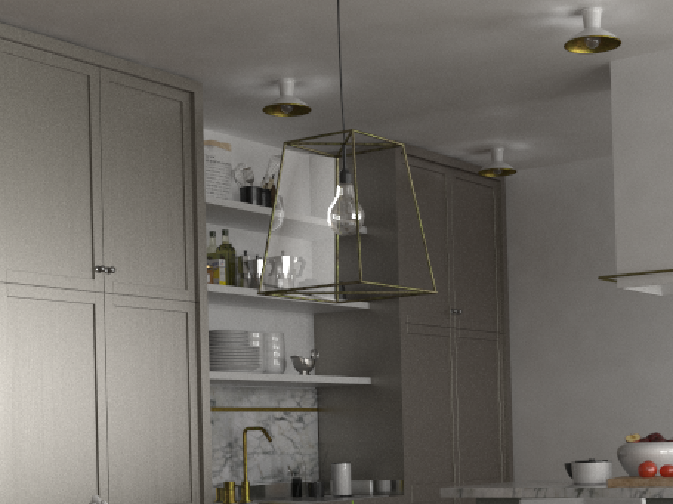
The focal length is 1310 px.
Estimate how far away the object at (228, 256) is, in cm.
586.9
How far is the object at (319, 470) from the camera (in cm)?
629.7
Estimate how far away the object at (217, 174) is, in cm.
596.1
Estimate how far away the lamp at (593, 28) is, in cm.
450.8
